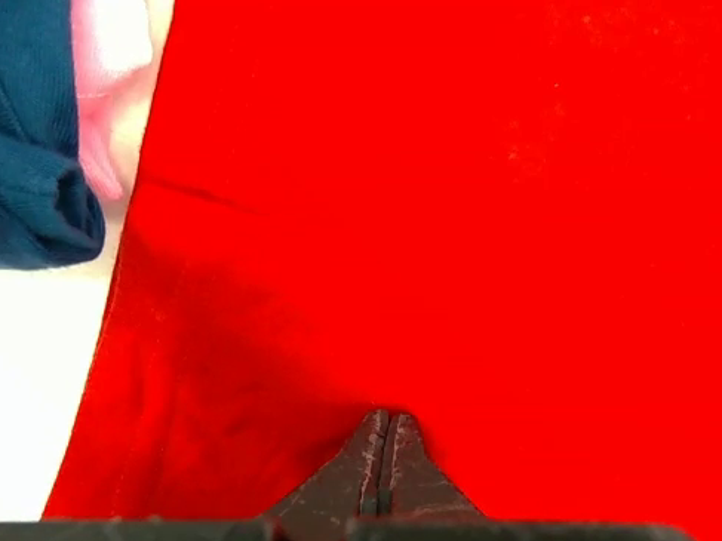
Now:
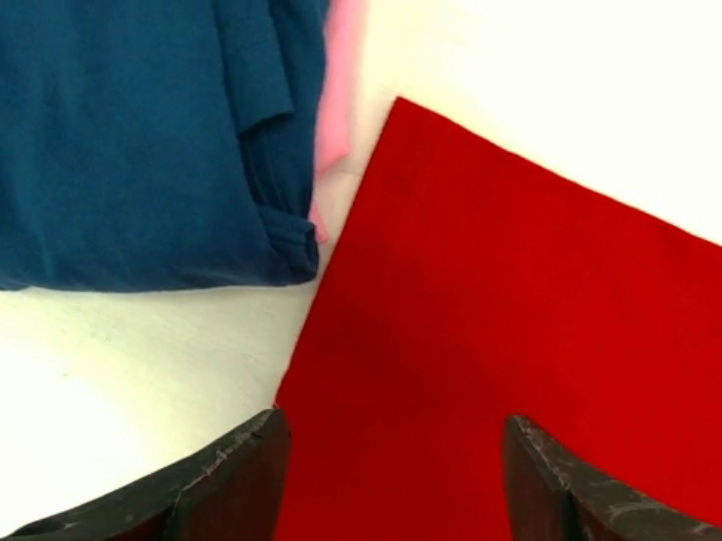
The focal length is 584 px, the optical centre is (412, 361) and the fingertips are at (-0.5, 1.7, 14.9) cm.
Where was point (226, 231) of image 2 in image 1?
out of view
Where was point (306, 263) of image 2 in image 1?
[61, 228]
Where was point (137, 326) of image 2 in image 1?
out of view
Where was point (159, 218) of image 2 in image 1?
out of view
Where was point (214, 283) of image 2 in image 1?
out of view
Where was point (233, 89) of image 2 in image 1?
out of view
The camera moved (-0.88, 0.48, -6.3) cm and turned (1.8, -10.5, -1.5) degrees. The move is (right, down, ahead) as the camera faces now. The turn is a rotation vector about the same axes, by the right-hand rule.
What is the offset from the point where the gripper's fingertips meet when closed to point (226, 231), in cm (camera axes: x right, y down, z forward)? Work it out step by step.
In image 1: out of view, so can't triangulate
Estimated depth ≈ 16.0 cm
Right of the camera = (x - centre x) * depth / focal length = (226 - 412) * 16.0 / 584 = -5.1 cm
Down from the camera = (y - centre y) * depth / focal length = (231 - 361) * 16.0 / 584 = -3.6 cm
From the fingertips = (right, down, depth) - fingertips = (-5.1, -3.6, 16.0) - (-0.5, 1.7, 14.9) = (-4.6, -5.3, 1.1) cm
If I closed now, would that point be between the fingertips? no
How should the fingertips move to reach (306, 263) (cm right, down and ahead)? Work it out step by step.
In image 1: (61, 228)
Lens distortion: small
Without the rotation = (61, 228) rotated by (-1.8, 10.5, 1.5) degrees = (198, 251)
Shift in x = 198 - 306 = -108 px
Pixels from centre = 198 - 412 = -214 px
Depth = (focal length * move right - pixels from centre * move ahead) / shift = (584 * (-0.88) - (-214) * (-6.3)) / (-108) = (-513.92 - 1348.2) / (-108) = -1862.12 / (-108) = 17.2 cm
Right of the camera = (x - centre x) * depth / focal length = (306 - 412) * 17.2 / 584 = -3.1 cm
Down from the camera = (y - centre y) * depth / focal length = (263 - 361) * 17.2 / 584 = -2.9 cm
From the fingertips = (right, down, depth) - fingertips = (-3.1, -2.9, 17.2) - (-0.5, 1.7, 14.9) = (-2.6, -4.6, 2.3) cm
If I closed now, would that point be between the fingertips? no
